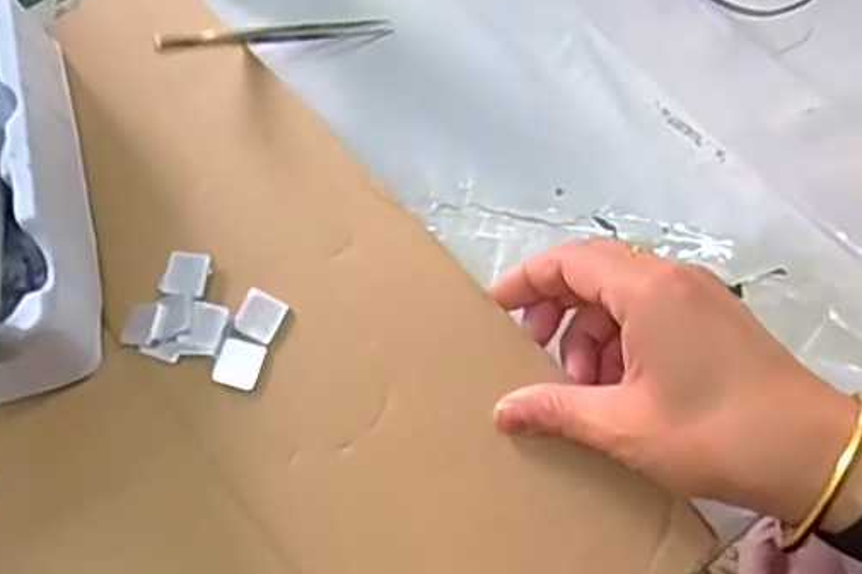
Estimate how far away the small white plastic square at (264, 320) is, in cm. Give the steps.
Opposite edges: (271, 294), (247, 338)
Real size ≈ 2.2 cm
Apparent size = √((271 − 247)² + (338 − 294)²) = 50 px
Focal length ≈ 960 px
Depth = focal length × real size / apparent size = 960 × 2.2 / 50 = 42.2 cm
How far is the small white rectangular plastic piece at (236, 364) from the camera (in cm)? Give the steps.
Opposite edges: (246, 340), (231, 387)
Real size ≈ 2.2 cm
Apparent size = √((246 − 231)² + (387 − 340)²) = 49 px
Depth = focal length × real size / apparent size = 960 × 2.2 / 49 = 43.1 cm
